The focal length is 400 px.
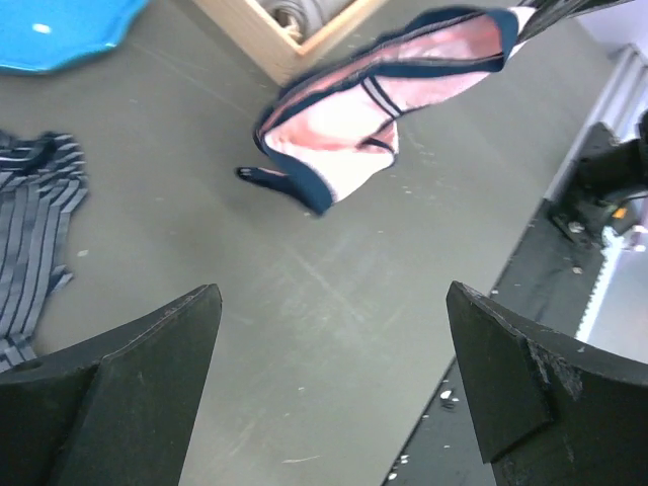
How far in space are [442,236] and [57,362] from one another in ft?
1.187

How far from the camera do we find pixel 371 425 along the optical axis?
32.2 centimetres

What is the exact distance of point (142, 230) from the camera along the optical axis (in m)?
0.285

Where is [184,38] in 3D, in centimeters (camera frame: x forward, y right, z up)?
(33.1, -12.2, 17.3)

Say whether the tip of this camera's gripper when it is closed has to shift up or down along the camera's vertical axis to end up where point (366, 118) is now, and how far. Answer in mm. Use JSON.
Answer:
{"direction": "up", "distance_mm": 82}

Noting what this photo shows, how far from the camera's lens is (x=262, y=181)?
329 mm

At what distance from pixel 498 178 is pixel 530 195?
5.0 centimetres

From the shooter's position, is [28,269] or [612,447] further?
[28,269]

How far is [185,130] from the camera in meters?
0.314

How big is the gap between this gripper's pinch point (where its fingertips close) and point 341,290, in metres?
0.191

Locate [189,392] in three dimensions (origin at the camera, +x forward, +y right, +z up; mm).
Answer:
(119, -42, -45)

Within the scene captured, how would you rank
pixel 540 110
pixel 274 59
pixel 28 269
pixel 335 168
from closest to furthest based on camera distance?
pixel 335 168 < pixel 28 269 < pixel 274 59 < pixel 540 110

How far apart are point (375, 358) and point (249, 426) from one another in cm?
11.5

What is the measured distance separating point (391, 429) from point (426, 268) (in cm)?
14.7

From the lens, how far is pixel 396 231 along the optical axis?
37.5cm

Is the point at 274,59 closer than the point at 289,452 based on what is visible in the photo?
No

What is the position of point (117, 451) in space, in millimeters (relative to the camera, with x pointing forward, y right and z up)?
(81, -44, -43)

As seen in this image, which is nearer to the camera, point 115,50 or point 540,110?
point 115,50

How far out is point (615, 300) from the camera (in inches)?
18.61

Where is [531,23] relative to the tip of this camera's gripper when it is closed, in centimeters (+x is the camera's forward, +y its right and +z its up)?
(2.1, 8.7, 11.5)

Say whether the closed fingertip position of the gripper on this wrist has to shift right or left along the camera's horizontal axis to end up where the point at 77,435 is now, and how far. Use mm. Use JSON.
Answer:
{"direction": "left", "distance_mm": 45}

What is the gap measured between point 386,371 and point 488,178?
0.803 ft

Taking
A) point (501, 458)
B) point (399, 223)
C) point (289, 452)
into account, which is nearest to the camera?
point (501, 458)

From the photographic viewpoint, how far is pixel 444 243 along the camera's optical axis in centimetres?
39.5

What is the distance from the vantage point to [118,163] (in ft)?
0.947

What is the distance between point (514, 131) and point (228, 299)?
0.393 meters

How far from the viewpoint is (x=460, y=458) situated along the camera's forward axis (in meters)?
0.343
